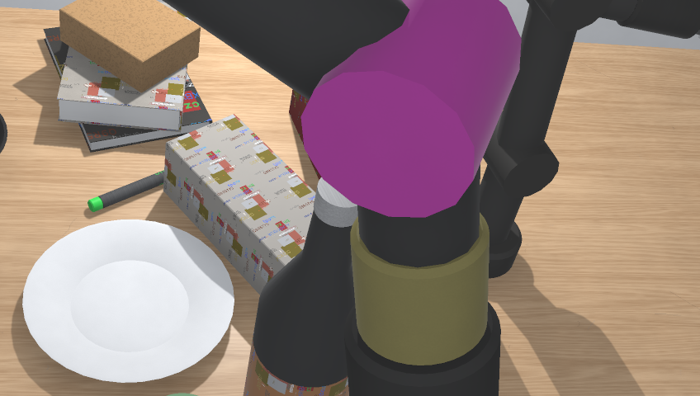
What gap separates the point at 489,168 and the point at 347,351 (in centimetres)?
46.2

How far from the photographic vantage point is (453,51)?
0.387 meters

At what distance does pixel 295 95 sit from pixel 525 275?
0.988 feet

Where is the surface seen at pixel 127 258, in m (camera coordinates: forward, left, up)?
(0.929, 0.199, -0.054)

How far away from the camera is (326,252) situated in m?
0.630

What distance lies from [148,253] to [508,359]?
336 mm

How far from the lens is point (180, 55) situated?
1.049 metres

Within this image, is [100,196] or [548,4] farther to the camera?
[100,196]

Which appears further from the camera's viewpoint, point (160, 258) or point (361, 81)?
point (160, 258)

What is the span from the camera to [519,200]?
93.7cm

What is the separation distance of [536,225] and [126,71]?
0.437 m

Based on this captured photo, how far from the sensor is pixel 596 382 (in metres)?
0.925

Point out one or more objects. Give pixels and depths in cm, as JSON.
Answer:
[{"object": "box", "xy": [130, 38], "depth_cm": 102.1}]

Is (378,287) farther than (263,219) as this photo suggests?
No

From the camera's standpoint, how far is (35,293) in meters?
0.874

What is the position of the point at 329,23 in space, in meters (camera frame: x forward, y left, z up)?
(0.385, 0.007, 0.065)

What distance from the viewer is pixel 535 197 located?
42.55 inches

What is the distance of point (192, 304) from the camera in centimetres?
90.4
